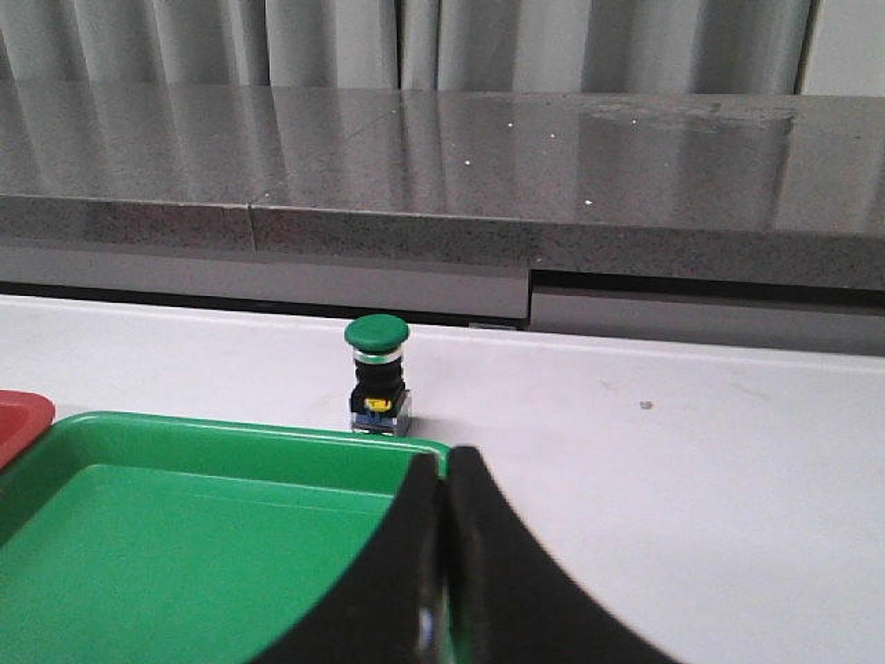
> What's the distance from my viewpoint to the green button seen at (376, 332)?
About 396 millimeters from the camera.
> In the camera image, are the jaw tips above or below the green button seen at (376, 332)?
The jaw tips appear below the green button seen at (376, 332) in the camera image.
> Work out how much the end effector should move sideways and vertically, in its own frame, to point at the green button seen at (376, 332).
Go 41 millimeters to the left and 77 millimeters down.
